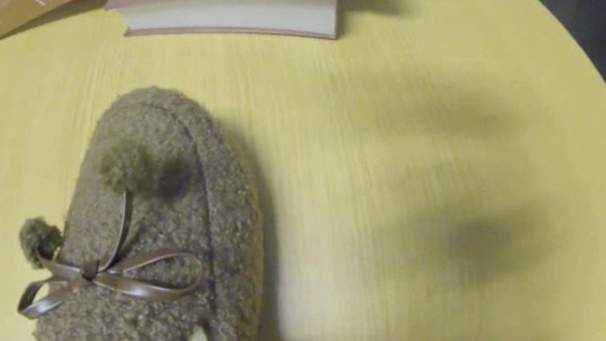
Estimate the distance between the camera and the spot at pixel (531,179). 192 mm.
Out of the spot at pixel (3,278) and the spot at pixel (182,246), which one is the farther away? The spot at pixel (3,278).
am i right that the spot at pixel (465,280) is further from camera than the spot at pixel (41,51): No.
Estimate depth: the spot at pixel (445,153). 200 mm.
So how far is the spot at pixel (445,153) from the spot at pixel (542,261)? 93 mm.
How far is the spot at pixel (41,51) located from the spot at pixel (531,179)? 424 mm.
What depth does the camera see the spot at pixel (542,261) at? 167 mm.
